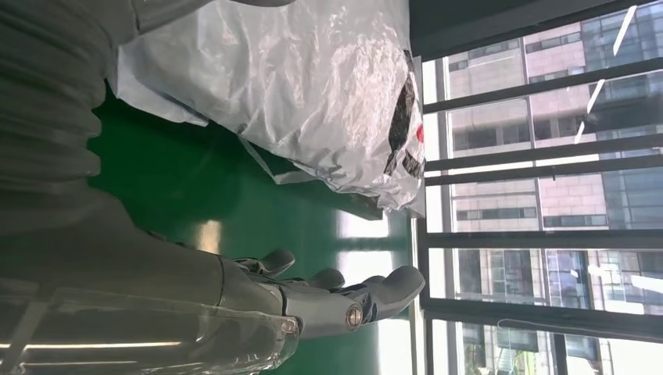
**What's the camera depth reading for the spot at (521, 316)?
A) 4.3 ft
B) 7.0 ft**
B) 7.0 ft

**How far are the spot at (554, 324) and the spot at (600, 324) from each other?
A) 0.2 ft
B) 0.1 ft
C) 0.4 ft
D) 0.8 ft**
D) 0.8 ft

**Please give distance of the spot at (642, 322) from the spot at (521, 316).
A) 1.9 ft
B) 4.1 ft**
A) 1.9 ft

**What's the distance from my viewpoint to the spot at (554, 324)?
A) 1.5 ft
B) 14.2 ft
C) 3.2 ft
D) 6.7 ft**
D) 6.7 ft

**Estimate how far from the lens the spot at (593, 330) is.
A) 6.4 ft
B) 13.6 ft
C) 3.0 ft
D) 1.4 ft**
A) 6.4 ft

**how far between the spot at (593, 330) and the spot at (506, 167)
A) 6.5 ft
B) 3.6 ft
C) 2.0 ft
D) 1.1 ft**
B) 3.6 ft

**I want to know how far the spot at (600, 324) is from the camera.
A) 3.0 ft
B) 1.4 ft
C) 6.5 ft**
C) 6.5 ft

